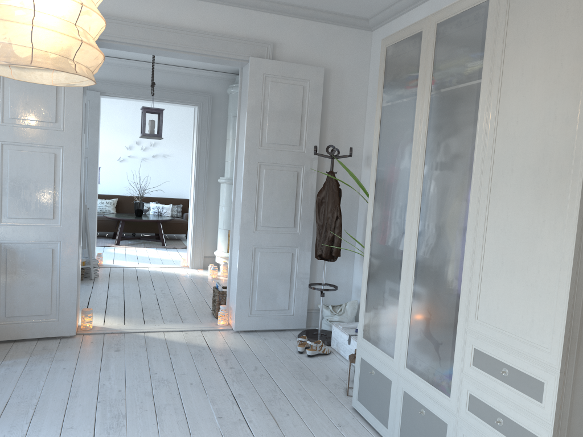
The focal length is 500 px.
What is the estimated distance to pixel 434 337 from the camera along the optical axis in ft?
14.1

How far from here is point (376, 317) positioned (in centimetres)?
516

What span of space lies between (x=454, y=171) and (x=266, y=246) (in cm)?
178

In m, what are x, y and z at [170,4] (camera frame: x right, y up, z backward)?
(-0.96, 1.78, -4.02)

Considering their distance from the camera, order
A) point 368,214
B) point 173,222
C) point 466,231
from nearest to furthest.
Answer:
point 368,214
point 466,231
point 173,222

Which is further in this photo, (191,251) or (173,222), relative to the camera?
(173,222)

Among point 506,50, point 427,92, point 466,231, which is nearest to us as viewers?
point 506,50

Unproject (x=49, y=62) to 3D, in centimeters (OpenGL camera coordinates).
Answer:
(-65, 45, -136)

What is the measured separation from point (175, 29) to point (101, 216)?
257 inches

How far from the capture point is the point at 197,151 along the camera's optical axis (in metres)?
7.14

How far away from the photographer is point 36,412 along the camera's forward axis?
2.73m

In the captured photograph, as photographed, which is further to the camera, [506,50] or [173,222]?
[173,222]

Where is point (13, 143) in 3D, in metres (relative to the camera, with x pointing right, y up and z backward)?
(-2.01, 0.61, -3.64)

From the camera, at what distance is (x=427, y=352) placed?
13.9 ft

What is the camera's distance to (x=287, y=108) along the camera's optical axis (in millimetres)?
4325

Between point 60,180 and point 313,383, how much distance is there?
2.40 meters

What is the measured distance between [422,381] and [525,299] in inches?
30.6

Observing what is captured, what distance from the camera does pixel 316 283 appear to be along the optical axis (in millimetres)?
4441

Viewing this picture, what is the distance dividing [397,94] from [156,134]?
8.61ft

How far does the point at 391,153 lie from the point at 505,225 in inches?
142

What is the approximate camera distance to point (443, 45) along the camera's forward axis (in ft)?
16.7

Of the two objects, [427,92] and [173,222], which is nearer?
[427,92]

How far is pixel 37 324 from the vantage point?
12.6 ft
